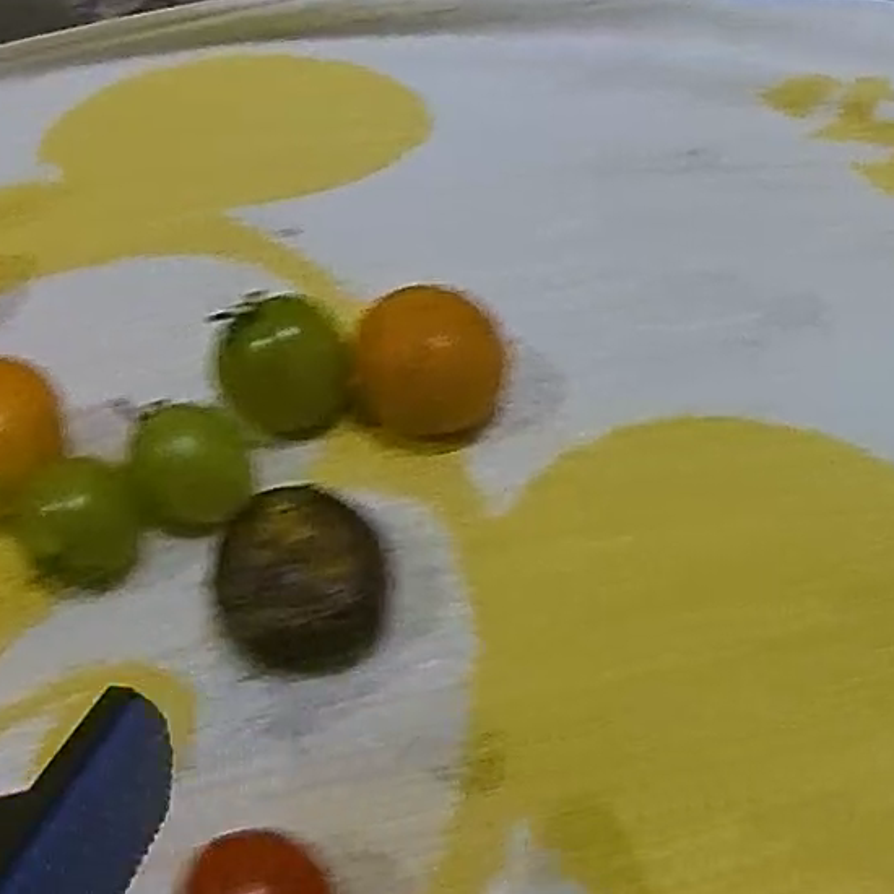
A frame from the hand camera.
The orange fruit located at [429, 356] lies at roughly 24 cm from the camera.
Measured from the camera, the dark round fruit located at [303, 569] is 20 cm away.
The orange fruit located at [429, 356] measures 4 cm across.
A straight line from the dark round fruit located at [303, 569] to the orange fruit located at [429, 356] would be 7 cm long.
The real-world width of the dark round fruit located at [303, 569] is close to 4 cm.
